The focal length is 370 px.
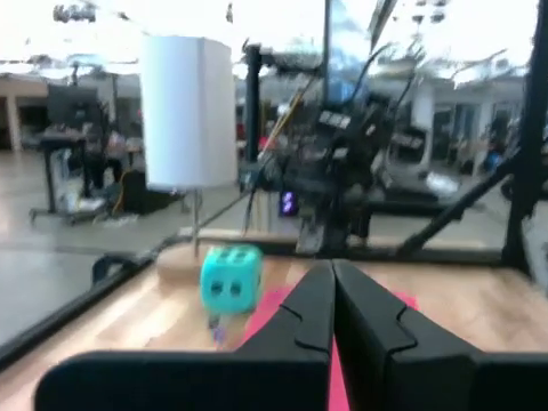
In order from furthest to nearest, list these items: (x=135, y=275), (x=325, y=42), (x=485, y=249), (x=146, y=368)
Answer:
1. (x=325, y=42)
2. (x=485, y=249)
3. (x=135, y=275)
4. (x=146, y=368)

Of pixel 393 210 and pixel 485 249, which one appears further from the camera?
pixel 393 210

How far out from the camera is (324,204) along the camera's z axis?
2.489 feet

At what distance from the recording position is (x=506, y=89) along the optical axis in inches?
166.93

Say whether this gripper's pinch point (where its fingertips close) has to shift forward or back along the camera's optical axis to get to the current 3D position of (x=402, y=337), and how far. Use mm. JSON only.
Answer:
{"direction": "back", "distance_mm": 48}

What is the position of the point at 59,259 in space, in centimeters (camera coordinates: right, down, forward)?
(-185.0, 47.2, 331.2)

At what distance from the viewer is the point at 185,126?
59.9cm

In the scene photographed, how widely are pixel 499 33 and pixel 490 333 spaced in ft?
15.846

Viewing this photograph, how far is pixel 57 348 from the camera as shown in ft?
1.523

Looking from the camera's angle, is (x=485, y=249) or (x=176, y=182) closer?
(x=176, y=182)

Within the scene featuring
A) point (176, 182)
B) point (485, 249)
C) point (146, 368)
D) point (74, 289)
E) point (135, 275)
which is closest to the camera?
point (146, 368)

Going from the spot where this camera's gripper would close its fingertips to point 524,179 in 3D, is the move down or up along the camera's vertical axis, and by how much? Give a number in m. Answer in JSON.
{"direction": "up", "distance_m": 0.070}

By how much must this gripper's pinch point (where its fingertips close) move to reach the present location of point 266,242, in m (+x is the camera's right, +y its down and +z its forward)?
(-0.033, 0.064, 0.730)

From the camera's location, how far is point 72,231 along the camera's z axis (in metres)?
4.143

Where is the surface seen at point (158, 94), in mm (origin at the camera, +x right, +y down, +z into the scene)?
(-180, -174, 592)

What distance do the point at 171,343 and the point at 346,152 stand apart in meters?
0.420

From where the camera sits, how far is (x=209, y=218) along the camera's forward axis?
11.977ft

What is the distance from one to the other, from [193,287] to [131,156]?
4835mm

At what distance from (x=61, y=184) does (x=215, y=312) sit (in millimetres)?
4583

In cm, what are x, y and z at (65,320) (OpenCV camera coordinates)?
(-28.3, 15.7, 51.9)

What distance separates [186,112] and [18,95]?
624.3 centimetres

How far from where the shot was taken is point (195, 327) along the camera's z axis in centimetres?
51.1

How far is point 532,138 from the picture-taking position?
0.662 meters

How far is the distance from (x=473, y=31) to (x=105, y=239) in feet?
15.393

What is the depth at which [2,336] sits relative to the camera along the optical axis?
6.985 feet

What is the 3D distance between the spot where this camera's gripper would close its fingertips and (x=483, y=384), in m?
0.074
